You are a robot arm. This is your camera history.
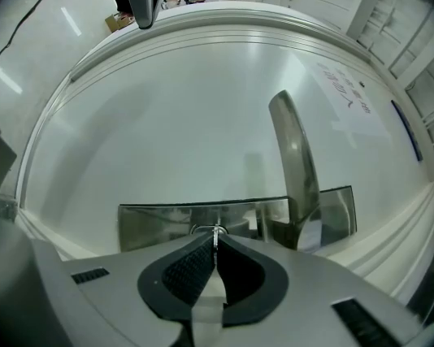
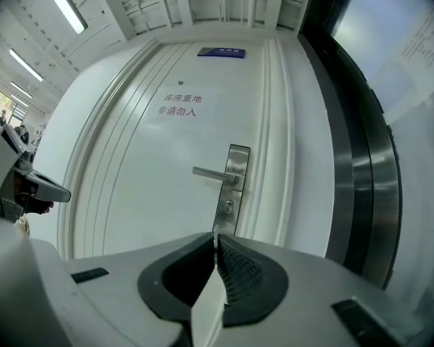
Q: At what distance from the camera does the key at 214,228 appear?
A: Approximately 0.357 metres.
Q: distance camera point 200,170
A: Approximately 0.337 metres.
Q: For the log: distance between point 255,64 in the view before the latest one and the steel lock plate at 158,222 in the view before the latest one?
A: Approximately 0.347 metres.
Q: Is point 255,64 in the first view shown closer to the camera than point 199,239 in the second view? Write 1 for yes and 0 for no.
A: 0
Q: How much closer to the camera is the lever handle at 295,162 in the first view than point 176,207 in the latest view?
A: 0.307 metres.
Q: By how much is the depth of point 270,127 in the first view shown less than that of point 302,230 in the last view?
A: 0.141 metres.
